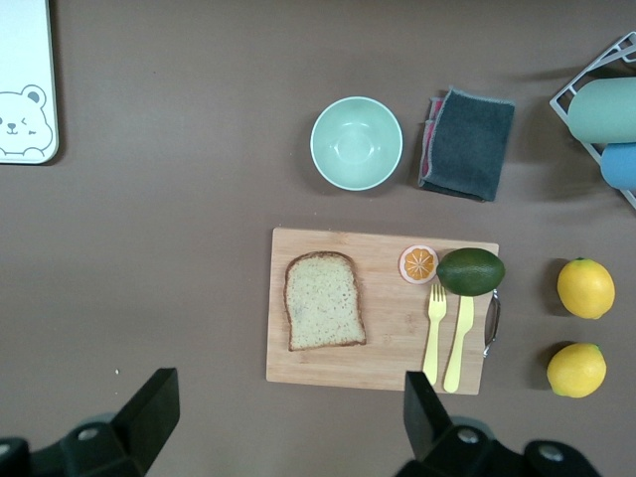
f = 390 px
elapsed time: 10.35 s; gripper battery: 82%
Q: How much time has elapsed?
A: 10.35 s
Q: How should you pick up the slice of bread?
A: Grip it gently by the crust edges so it doesn't squash or tear.
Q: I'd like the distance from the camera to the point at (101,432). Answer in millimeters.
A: 108 millimeters
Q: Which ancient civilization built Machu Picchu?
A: The Inca civilization built Machu Picchu in the 15th century.
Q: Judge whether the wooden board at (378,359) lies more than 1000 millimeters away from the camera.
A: no
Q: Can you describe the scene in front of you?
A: I'm looking down at a grey-brown surface with a wooden cutting board holding a slice of bread, a citrus slice, a green fruit, and a yellow fork and knife. Around it are a mint-green bowl, a folded dark cloth, two yellow lemons, and a light rack holding green and blue items. A white item with a bear drawing sits in the top left corner, and dark gripper parts show along the bottom edge.
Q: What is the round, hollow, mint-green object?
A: It's an empty bowl.
